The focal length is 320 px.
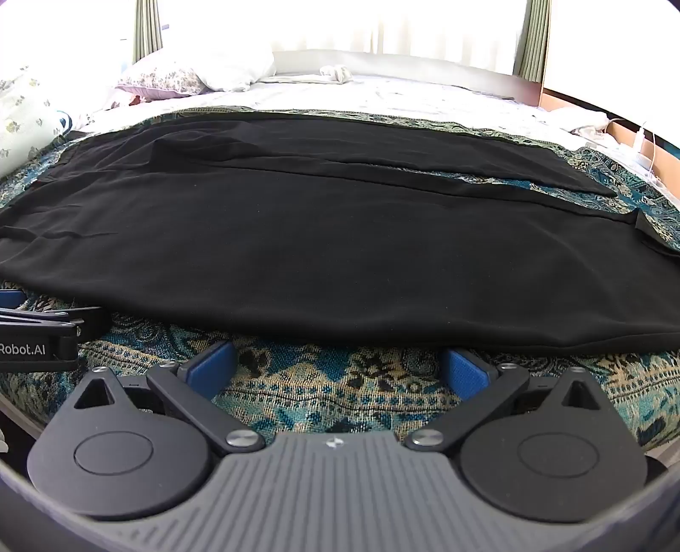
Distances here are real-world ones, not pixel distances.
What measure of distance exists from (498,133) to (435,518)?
69.8 centimetres

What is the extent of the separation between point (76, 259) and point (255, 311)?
14.4 centimetres

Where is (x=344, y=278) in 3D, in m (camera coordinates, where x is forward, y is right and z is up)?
(0.163, 0.004, -0.002)

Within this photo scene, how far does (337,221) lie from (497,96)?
1.666 meters

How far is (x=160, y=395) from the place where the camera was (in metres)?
0.069

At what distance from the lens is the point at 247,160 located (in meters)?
0.281

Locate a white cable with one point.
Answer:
(639, 143)

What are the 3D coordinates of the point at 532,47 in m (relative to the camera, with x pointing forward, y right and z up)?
(1.117, 1.033, 1.202)

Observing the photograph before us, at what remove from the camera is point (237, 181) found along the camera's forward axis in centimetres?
24.6

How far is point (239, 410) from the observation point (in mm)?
114

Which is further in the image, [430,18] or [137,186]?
[430,18]

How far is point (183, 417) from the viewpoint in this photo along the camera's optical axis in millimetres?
63

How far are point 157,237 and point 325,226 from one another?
111 mm

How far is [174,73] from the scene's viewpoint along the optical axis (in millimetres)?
914

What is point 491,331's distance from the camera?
0.126 meters

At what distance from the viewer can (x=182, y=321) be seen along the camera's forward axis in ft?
0.445

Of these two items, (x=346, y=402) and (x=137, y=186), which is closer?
(x=346, y=402)

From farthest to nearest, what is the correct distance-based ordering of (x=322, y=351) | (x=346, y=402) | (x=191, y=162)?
(x=191, y=162) > (x=322, y=351) > (x=346, y=402)
